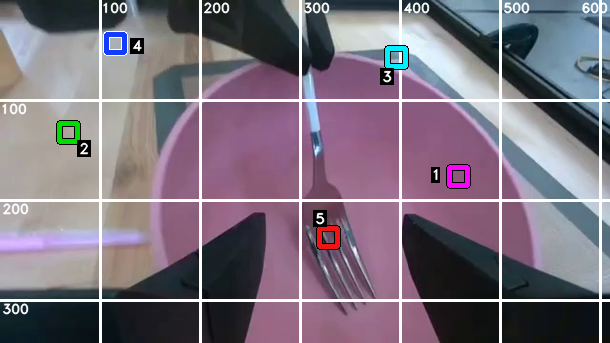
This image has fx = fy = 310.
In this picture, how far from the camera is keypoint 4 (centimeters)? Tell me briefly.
Roughly 32.4 cm from the viewpoint.
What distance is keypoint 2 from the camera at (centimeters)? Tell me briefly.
About 22.9 cm from the camera.
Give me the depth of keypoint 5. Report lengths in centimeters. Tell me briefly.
The depth is 17.7 cm.
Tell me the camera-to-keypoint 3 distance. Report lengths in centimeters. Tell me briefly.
Looks like 36.7 cm.
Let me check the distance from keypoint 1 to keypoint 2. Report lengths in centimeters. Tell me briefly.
Estimated: 26.9 cm.
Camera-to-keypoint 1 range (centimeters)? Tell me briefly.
I'd estimate 16.2 cm.
